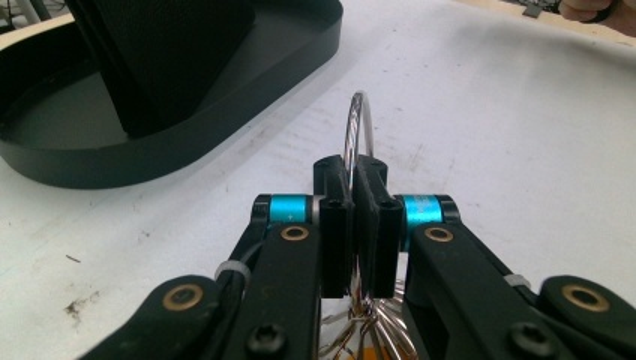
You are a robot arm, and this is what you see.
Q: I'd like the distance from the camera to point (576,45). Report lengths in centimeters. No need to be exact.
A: Point (576,45) sits about 35 centimetres away.
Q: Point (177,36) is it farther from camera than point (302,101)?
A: no
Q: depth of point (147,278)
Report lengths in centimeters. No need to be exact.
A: I'd say 15 centimetres.
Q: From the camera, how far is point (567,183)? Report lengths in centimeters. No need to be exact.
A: 21 centimetres from the camera.
